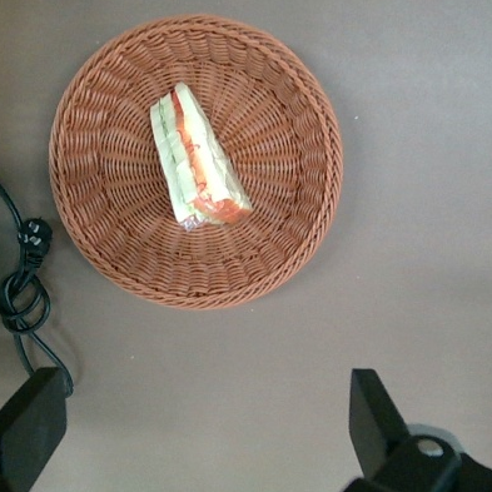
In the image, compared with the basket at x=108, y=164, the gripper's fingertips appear lower.
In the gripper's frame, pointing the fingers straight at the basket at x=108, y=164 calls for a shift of 14cm left and 5cm up.
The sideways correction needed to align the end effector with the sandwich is 3cm left.
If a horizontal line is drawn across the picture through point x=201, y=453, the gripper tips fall above it.
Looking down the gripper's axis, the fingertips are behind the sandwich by 28cm.
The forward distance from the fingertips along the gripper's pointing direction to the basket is 38cm.
